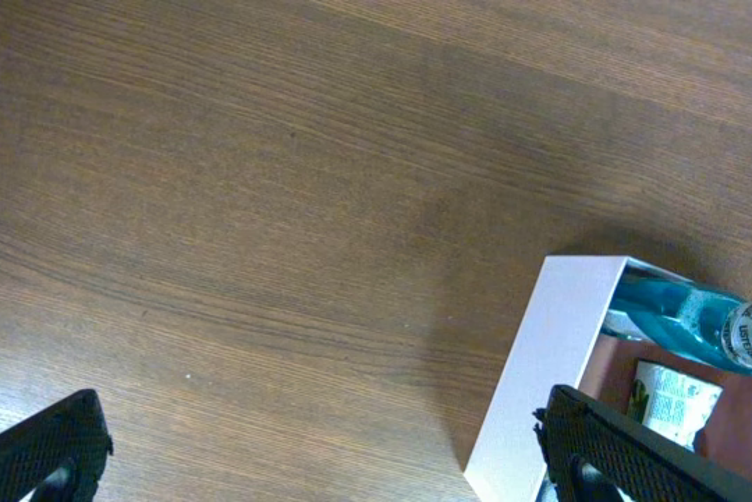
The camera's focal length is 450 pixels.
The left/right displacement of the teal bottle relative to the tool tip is 0.192 m to the right.
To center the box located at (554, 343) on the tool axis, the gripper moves 0.155 m to the right and 0.120 m down.
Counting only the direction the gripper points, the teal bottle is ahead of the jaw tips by 0.114 m.
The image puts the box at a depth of 0.308 m.
